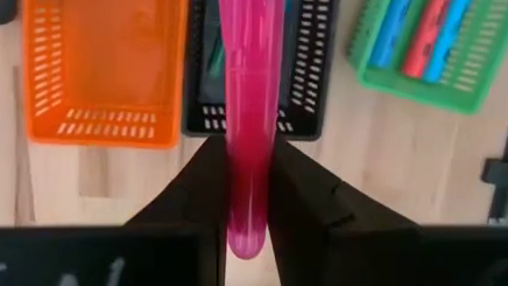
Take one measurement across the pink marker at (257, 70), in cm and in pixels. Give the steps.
Real size ≈ 1.2 cm
Edges: (226, 70), (280, 70)
Apparent size = 280 − 226 = 54 px
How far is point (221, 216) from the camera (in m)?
0.064
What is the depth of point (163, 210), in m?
0.063
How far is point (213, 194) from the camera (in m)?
0.069
